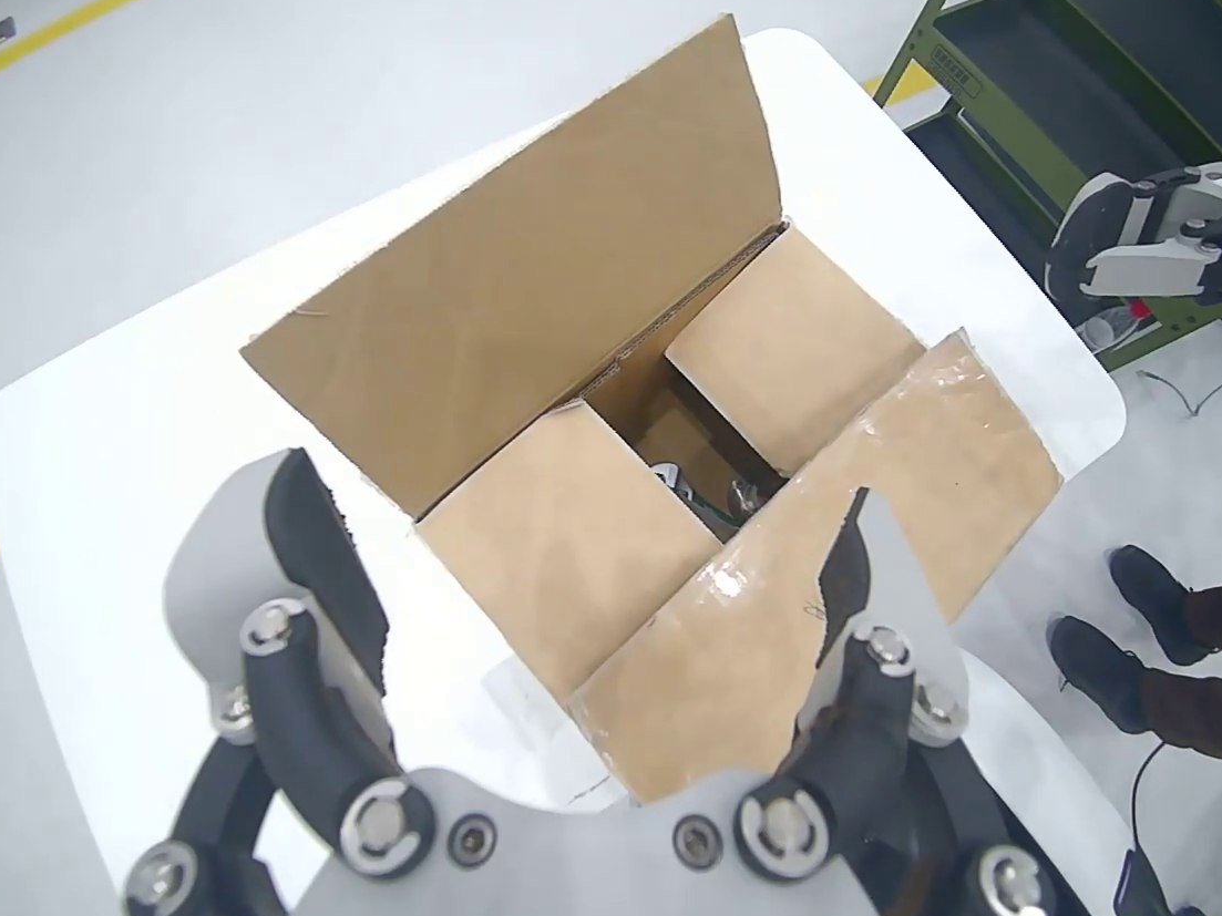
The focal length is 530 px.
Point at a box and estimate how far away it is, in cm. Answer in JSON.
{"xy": [493, 367], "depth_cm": 28.3}
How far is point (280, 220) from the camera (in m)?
1.224
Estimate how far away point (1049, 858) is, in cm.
60.7
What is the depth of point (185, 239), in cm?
120.4
